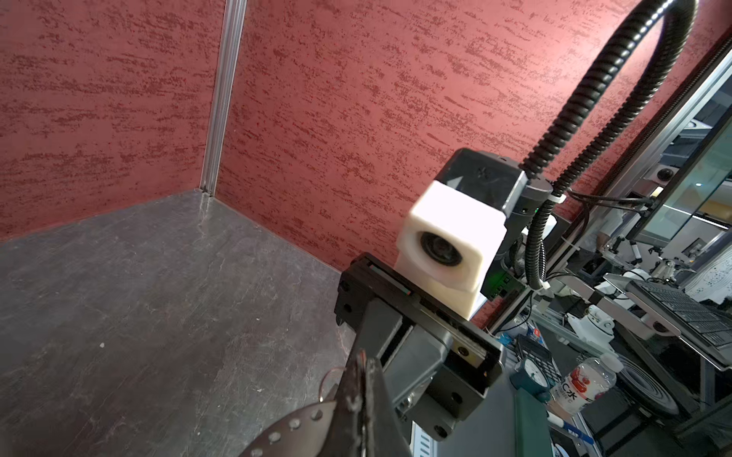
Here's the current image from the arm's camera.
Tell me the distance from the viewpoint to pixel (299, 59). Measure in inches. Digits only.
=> 27.1
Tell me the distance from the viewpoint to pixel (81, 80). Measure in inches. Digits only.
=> 18.5
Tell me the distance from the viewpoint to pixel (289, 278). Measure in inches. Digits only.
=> 26.7
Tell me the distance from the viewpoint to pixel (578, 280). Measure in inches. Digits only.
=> 25.6
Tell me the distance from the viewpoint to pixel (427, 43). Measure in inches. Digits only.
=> 23.8
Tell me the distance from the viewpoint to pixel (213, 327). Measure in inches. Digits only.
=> 19.3
